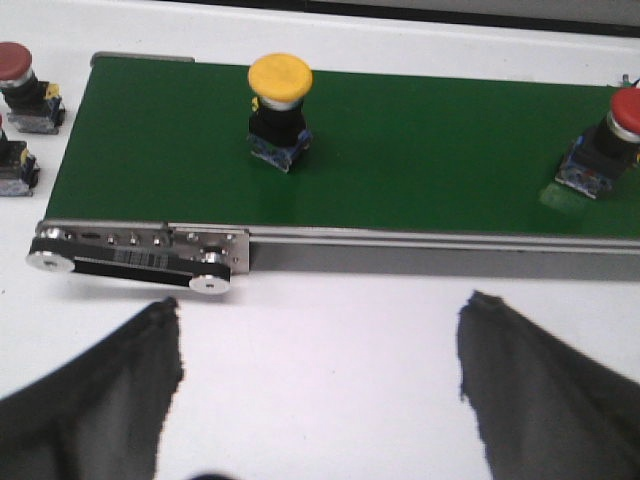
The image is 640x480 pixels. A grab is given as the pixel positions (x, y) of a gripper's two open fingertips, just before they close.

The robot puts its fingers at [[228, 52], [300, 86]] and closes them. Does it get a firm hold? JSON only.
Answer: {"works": false, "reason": "finger_hits_object"}

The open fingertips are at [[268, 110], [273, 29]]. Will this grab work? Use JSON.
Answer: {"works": false, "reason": "finger_hits_object"}

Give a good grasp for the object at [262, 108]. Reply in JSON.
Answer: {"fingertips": [[244, 87], [316, 128]]}

